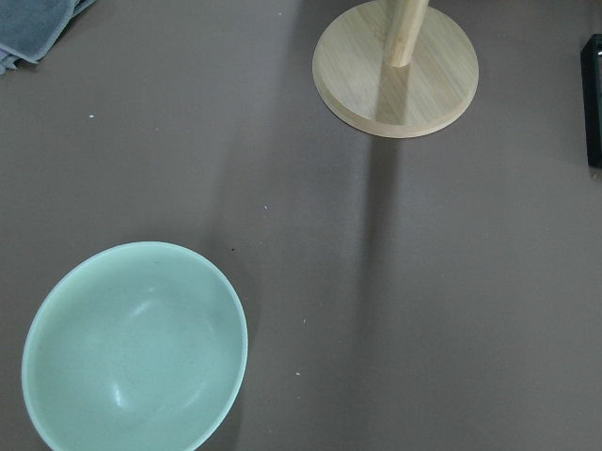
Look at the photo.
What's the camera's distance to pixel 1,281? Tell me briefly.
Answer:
Relative to the camera, pixel 1,281 sits at a depth of 33 centimeters.
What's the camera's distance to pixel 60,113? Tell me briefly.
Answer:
Relative to the camera, pixel 60,113 sits at a depth of 39 centimeters.
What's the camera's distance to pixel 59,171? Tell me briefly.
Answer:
Relative to the camera, pixel 59,171 sits at a depth of 37 centimeters.
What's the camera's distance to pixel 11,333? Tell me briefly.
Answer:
Relative to the camera, pixel 11,333 sits at a depth of 32 centimeters.
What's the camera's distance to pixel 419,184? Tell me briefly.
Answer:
Relative to the camera, pixel 419,184 sits at a depth of 36 centimeters.
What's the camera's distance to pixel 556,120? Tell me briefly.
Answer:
Relative to the camera, pixel 556,120 sits at a depth of 38 centimeters.
